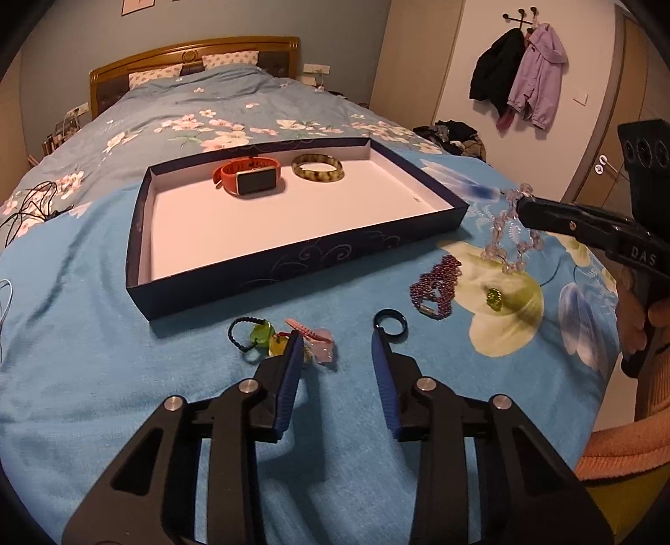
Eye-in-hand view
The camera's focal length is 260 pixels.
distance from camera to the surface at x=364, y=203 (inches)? 10.3 in.
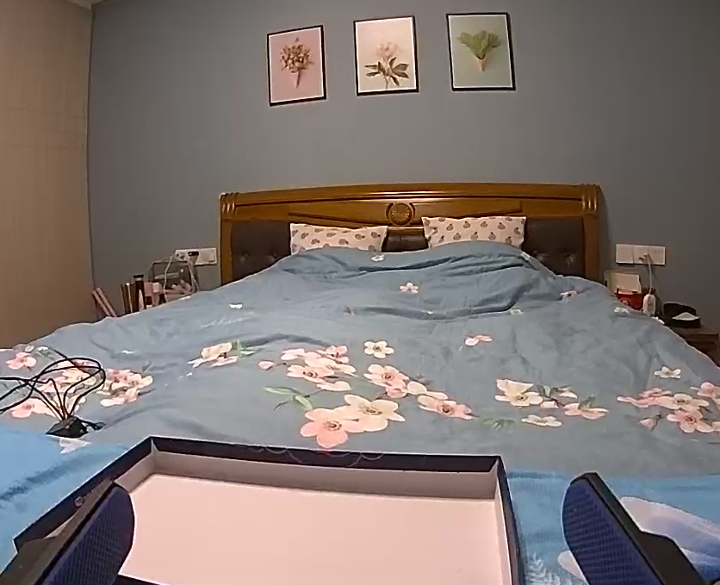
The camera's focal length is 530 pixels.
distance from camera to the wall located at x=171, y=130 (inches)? 105.4 in.
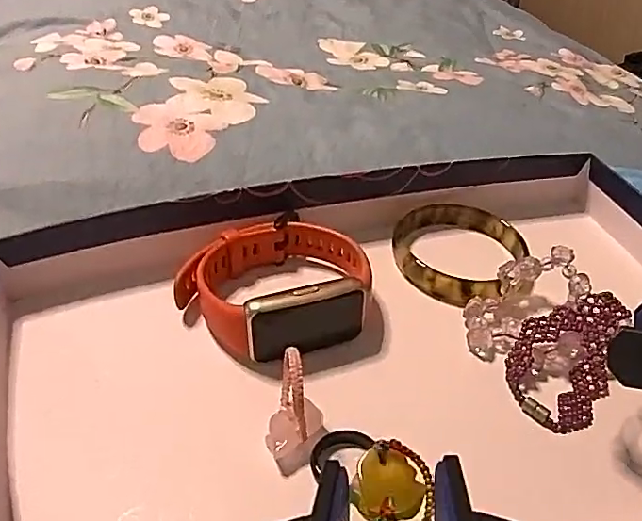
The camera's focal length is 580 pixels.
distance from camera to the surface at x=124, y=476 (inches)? 6.4 in.
